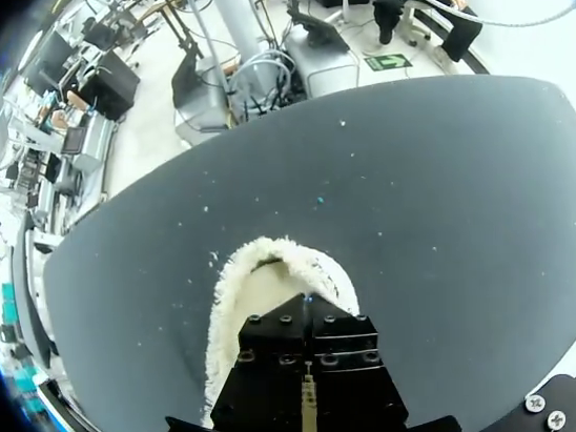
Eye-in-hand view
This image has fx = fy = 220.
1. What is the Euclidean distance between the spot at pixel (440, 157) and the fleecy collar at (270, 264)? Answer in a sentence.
That's roughly 151 mm.
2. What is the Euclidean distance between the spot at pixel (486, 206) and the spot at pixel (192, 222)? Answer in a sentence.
That's roughly 237 mm.
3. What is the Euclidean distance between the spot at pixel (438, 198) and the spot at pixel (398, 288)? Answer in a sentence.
That's roughly 73 mm.
